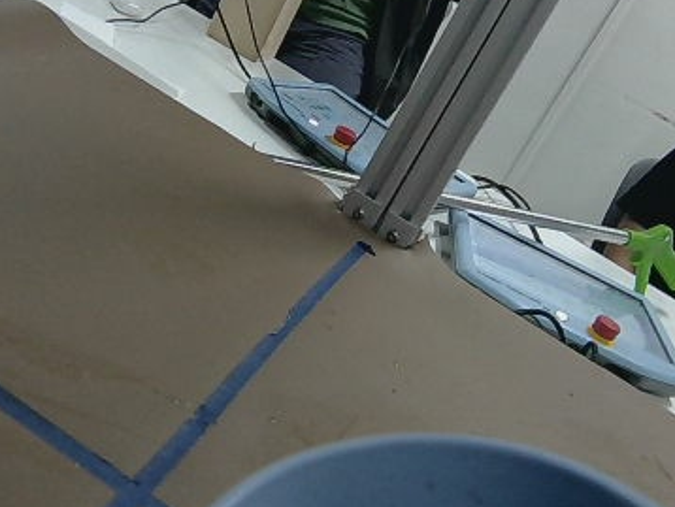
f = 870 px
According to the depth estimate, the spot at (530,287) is 99.0 cm from the camera.
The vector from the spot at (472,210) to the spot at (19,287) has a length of 75.3 cm.
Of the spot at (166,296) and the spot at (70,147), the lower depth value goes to the spot at (166,296).
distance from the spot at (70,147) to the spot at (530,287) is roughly 58.7 cm
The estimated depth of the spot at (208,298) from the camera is 49.6 cm.
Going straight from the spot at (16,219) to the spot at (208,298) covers 11.1 cm.
